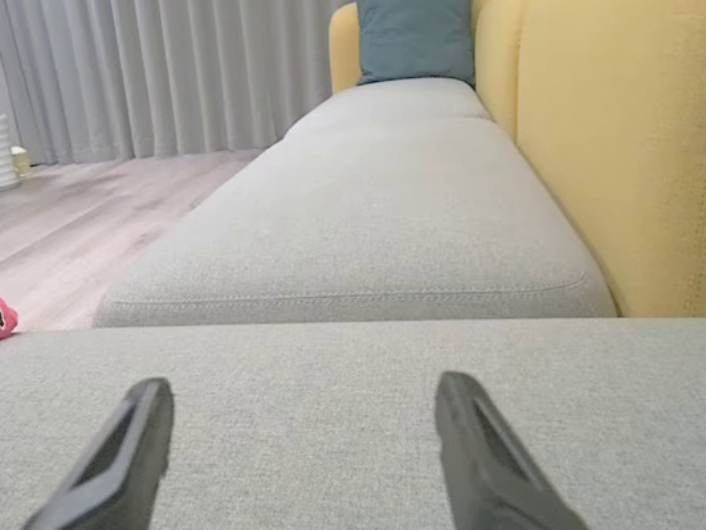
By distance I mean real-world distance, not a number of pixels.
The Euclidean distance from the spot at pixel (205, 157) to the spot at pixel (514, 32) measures 245 cm.
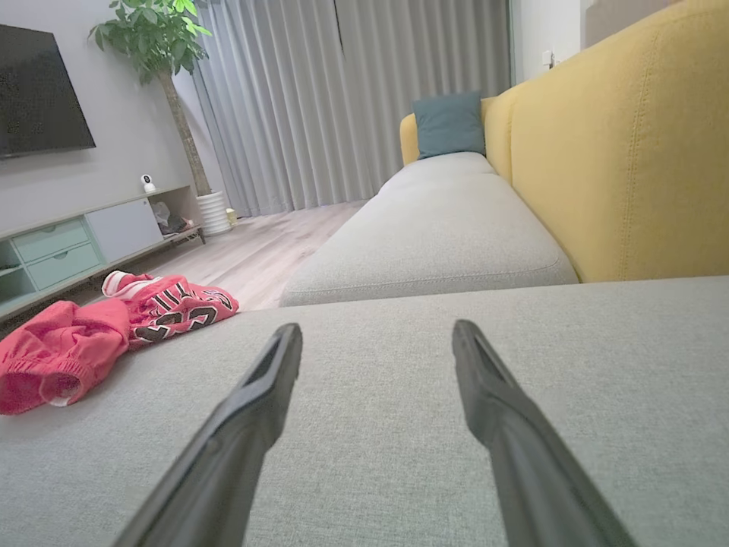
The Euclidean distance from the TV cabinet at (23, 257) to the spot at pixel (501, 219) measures 231 cm.
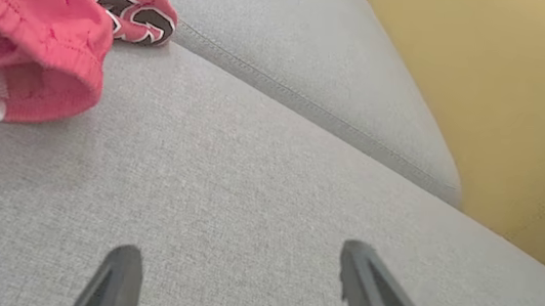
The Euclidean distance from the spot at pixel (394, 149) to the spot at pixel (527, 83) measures 31 cm.
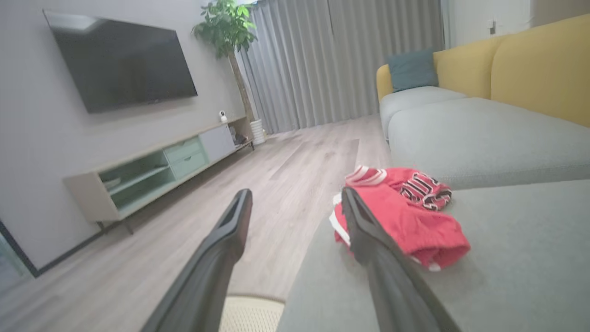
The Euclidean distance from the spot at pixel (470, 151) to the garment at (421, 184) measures 35 cm.
